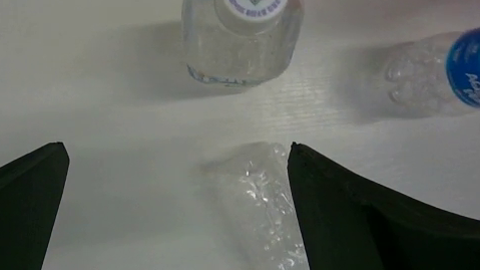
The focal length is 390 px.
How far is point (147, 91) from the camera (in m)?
0.35
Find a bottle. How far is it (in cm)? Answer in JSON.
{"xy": [446, 73], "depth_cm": 26.9}
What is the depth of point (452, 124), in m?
0.34
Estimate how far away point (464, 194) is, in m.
0.34
